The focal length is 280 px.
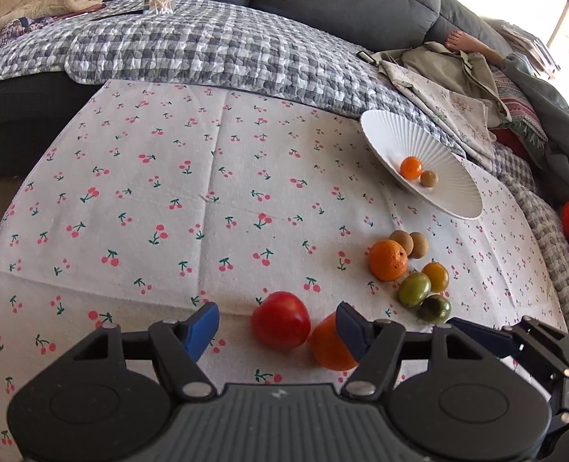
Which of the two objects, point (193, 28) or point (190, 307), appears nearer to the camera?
point (190, 307)

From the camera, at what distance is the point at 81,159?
0.706 ft

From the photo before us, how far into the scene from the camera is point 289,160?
302mm

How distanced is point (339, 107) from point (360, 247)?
255mm

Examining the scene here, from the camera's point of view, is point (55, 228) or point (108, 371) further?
point (55, 228)

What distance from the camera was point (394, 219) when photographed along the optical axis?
0.972ft

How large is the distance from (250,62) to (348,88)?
163 mm

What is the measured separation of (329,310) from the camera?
0.208 metres

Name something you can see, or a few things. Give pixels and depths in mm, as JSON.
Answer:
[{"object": "cherry-print cloth", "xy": [208, 201], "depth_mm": 234}, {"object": "red tomato", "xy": [281, 320], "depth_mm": 161}]

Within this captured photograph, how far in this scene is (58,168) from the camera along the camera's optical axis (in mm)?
200

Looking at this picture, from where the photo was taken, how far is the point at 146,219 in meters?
0.203

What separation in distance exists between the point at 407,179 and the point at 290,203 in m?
0.195

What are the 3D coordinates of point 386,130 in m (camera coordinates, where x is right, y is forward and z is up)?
(0.155, 0.384, 0.154)

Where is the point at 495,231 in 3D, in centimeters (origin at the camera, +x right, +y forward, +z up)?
(37.3, 38.7, 0.4)

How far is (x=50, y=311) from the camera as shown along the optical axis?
13.5 centimetres

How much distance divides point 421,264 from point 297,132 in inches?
8.55

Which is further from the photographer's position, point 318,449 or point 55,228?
point 55,228

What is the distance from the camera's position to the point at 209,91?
0.344m
